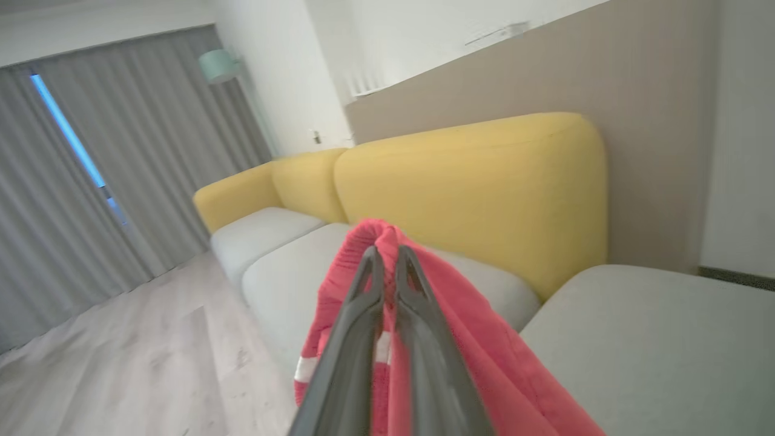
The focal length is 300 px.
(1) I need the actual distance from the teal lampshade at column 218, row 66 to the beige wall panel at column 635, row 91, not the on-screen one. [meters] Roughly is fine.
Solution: Around 2.94m.
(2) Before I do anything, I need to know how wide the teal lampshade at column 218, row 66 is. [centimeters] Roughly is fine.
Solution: Around 31cm.
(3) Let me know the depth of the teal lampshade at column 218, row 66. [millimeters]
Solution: Around 2494mm.
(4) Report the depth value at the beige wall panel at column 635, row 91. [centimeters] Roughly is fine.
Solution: Around 68cm.
